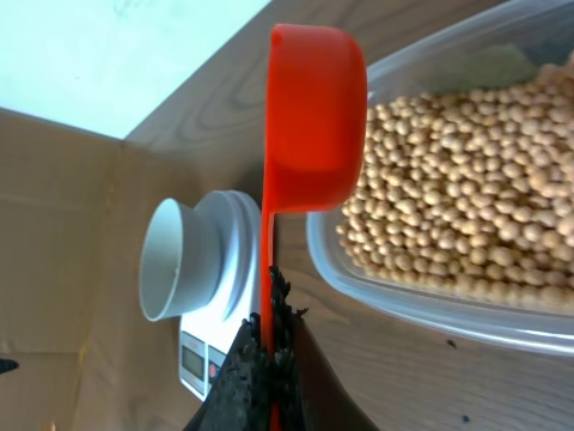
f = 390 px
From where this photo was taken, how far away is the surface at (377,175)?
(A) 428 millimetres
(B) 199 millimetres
B
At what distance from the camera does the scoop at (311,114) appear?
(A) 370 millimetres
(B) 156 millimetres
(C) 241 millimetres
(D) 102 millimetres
D
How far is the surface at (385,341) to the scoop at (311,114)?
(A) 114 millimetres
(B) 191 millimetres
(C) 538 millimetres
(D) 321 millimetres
B
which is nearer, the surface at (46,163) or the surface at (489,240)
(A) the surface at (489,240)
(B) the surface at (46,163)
A
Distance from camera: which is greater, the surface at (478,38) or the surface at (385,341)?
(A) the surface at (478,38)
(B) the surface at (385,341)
B
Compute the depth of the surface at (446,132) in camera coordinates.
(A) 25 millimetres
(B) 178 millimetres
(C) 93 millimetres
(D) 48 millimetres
B
